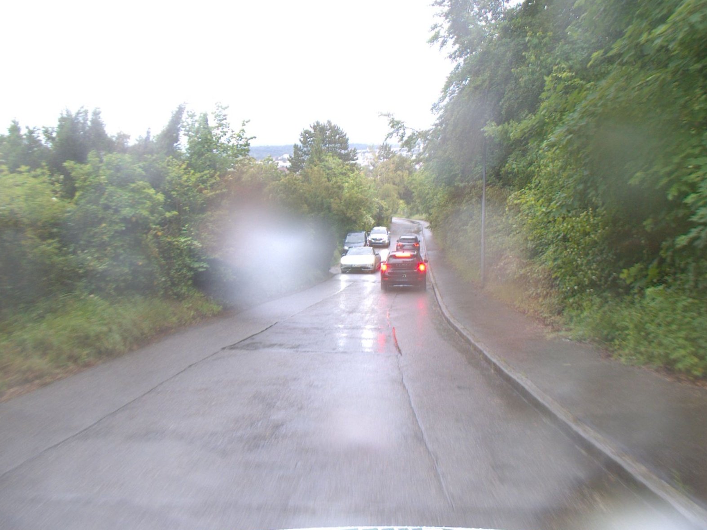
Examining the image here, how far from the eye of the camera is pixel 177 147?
18.9 meters

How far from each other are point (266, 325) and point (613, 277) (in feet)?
20.9

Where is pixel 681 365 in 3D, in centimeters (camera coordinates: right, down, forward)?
(358, 105, 790)

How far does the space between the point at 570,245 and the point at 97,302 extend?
816 cm

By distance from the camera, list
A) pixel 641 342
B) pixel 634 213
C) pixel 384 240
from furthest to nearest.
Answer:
pixel 384 240 > pixel 634 213 > pixel 641 342

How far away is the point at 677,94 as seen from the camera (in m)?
8.55

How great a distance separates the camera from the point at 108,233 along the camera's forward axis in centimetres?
1155

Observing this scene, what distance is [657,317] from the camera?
898cm

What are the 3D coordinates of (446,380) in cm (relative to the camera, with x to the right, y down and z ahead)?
(112, 133, 871)

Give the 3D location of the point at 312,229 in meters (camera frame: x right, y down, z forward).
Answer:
(-1.74, -1.44, 30.90)

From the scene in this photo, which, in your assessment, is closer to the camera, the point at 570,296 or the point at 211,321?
the point at 570,296

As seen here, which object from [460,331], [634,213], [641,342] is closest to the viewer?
[641,342]

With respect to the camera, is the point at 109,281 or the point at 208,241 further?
the point at 208,241

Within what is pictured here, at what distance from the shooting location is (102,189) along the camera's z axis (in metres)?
12.6

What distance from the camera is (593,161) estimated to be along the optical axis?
32.4 ft

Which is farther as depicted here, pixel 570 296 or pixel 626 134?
pixel 570 296

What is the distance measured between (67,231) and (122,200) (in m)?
1.07

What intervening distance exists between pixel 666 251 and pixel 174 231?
1120 cm

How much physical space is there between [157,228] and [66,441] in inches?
353

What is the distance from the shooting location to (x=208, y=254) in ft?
53.4

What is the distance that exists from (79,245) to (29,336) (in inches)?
156

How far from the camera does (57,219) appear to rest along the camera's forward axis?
42.2 feet

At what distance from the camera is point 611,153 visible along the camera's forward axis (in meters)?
10.6
